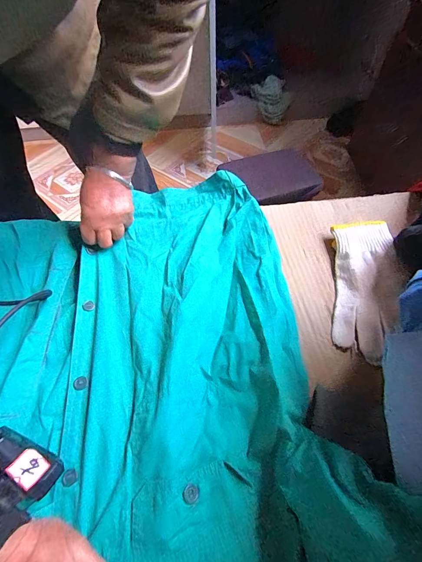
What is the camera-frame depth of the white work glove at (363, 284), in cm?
39.7
